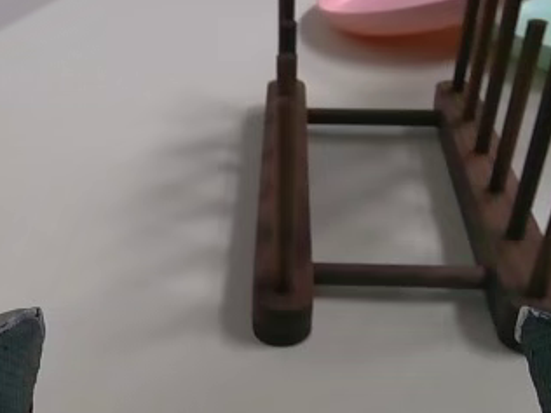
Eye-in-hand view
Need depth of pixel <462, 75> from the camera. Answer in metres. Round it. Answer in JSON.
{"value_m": 0.41}

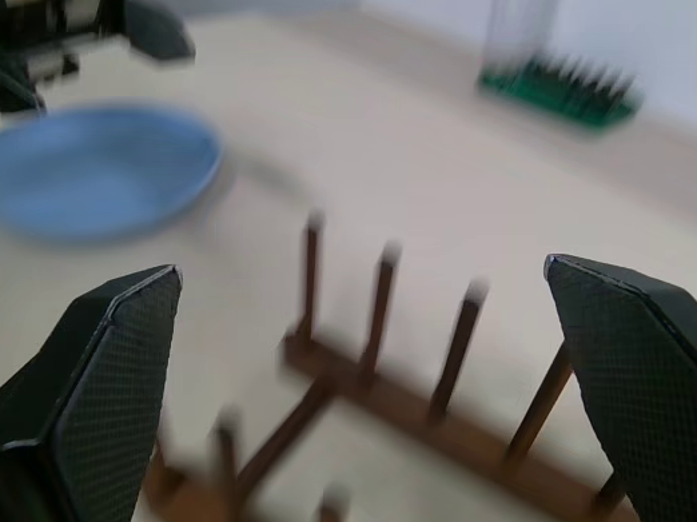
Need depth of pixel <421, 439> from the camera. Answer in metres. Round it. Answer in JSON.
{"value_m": 0.25}

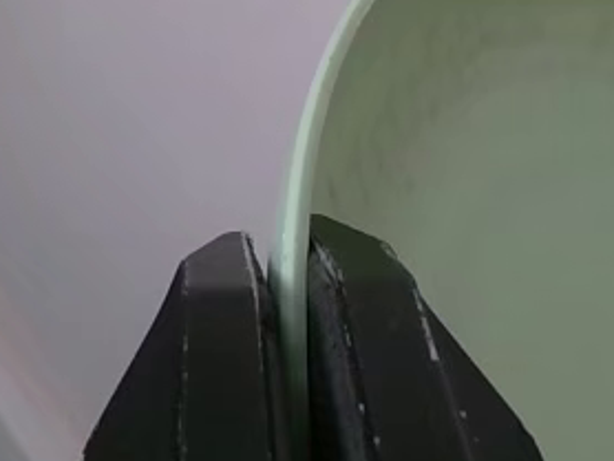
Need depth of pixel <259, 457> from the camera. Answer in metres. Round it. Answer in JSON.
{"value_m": 0.06}

